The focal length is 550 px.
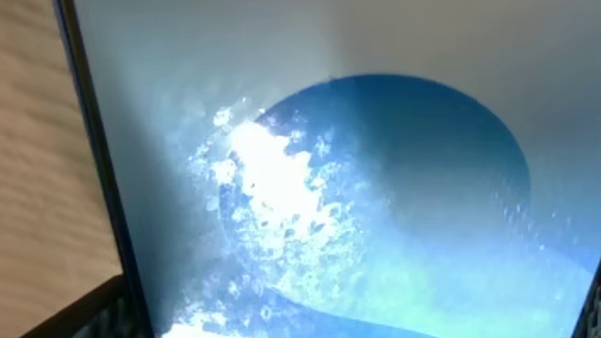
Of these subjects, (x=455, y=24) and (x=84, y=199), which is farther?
(x=84, y=199)

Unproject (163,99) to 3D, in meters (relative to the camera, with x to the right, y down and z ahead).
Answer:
(-0.018, -0.009, 0.075)

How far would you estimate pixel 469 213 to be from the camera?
8.0 cm

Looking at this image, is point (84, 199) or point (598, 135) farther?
point (84, 199)

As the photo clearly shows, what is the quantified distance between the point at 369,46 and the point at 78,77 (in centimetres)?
3.9

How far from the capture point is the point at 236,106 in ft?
0.243

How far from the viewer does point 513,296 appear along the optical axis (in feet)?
0.290

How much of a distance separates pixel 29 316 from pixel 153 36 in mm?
68

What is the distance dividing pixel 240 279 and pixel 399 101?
0.040 m

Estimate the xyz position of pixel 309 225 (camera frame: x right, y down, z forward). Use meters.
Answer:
(0.002, 0.008, 0.083)

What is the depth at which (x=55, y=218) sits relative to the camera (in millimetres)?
97

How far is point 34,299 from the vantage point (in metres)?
0.110

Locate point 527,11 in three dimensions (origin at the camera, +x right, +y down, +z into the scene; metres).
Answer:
(0.028, -0.019, 0.064)

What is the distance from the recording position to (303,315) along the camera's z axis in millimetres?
94

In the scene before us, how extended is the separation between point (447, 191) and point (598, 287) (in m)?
0.032

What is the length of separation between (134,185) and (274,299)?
29 millimetres

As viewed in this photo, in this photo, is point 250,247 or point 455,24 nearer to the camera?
point 455,24

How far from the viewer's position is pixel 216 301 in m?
0.094

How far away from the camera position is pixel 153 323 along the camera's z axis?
0.328 feet

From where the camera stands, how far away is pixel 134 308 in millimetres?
93
